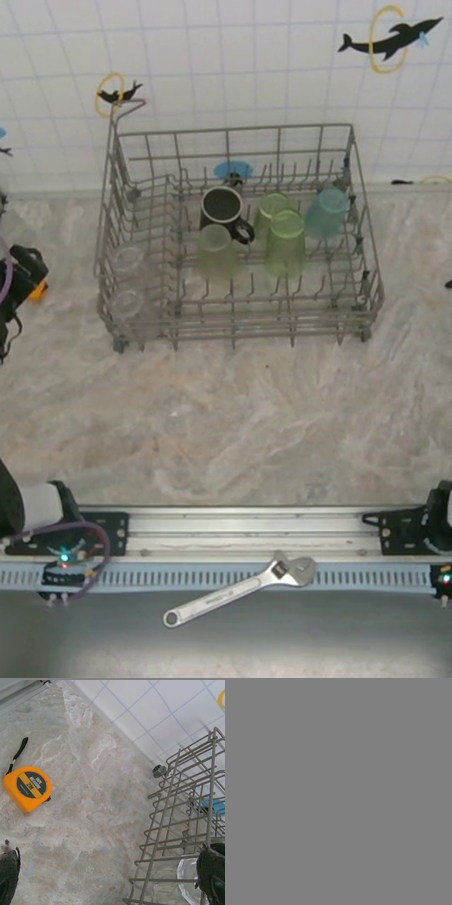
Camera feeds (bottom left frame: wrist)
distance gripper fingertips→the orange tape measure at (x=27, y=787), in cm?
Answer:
Approx. 20.2 cm
